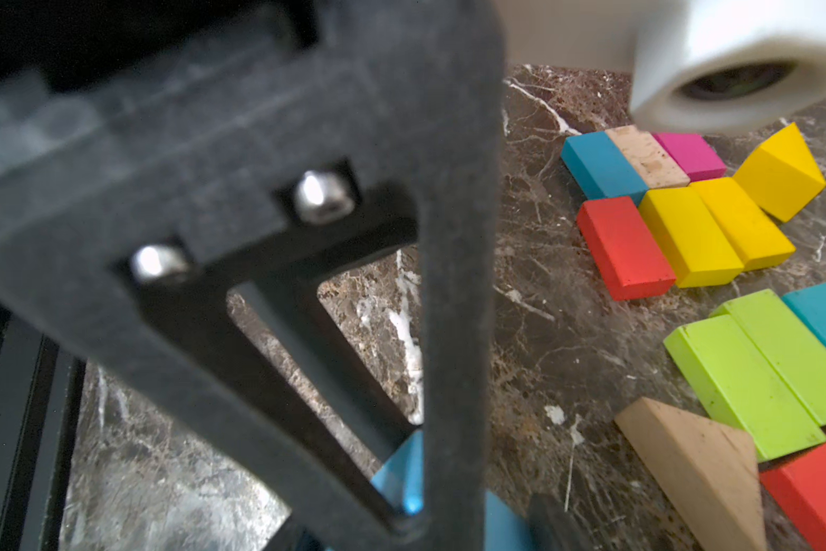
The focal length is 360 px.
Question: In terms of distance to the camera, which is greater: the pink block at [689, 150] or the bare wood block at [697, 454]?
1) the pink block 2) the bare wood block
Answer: 1

